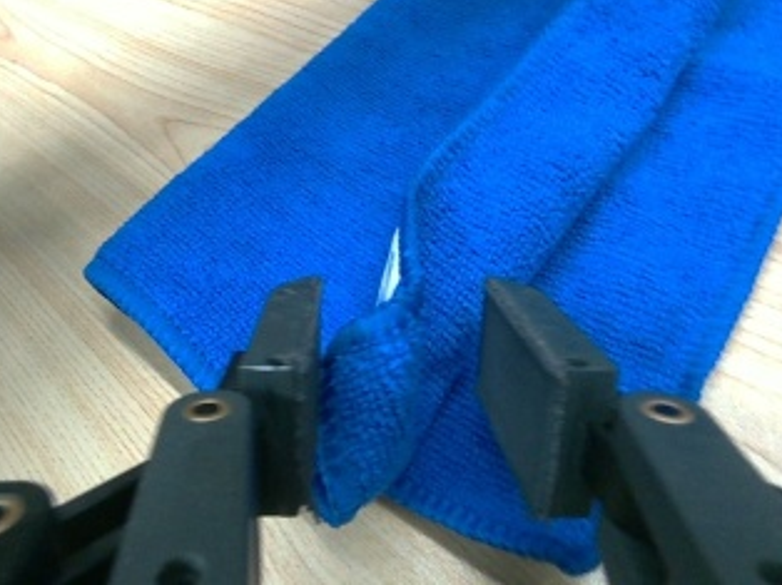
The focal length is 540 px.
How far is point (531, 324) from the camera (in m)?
0.080
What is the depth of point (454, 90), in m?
0.175
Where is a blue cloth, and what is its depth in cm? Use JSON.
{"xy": [574, 130], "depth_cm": 13.7}
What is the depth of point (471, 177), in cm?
12.3
